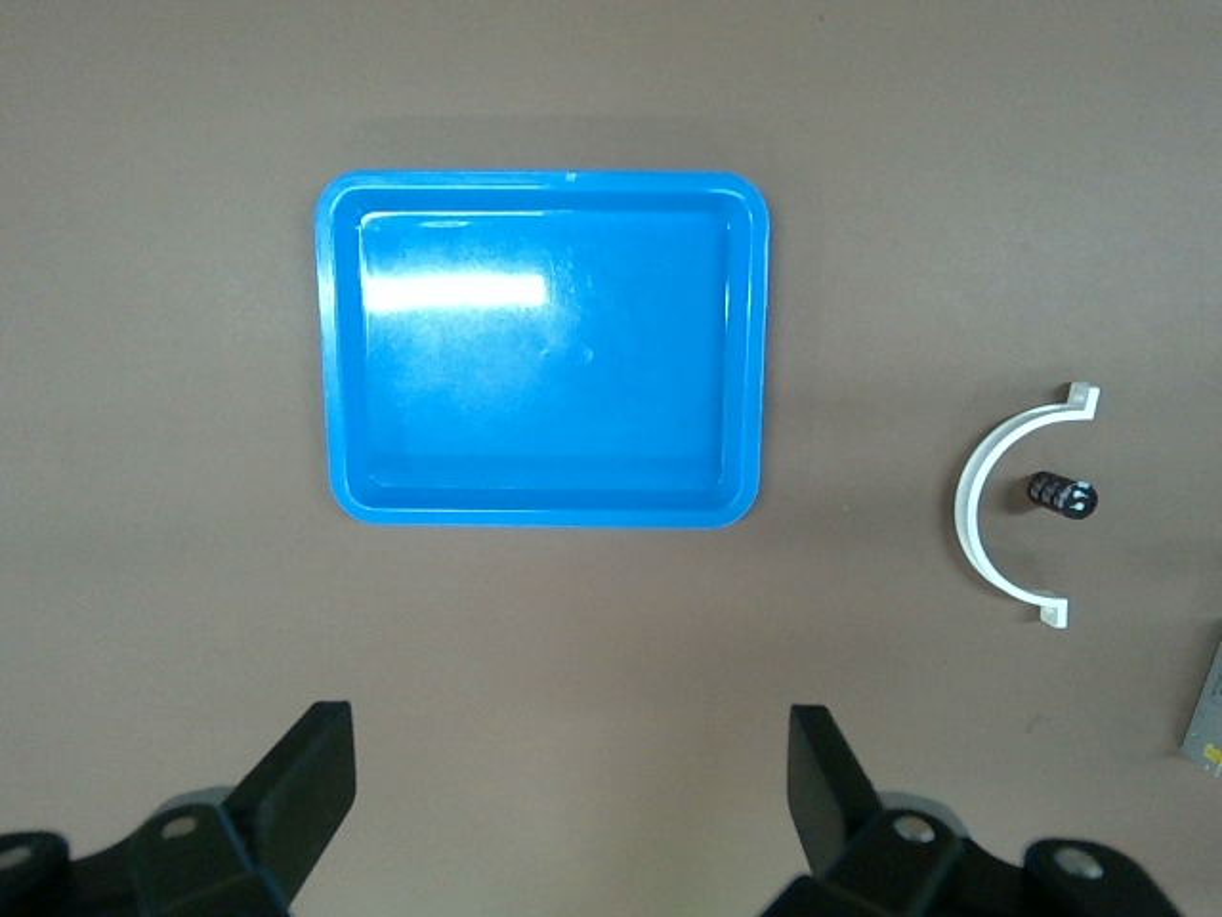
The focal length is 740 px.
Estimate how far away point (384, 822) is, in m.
0.659
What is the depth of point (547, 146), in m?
0.556
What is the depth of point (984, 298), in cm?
57.4
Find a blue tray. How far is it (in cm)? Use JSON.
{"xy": [539, 509], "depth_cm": 58.3}
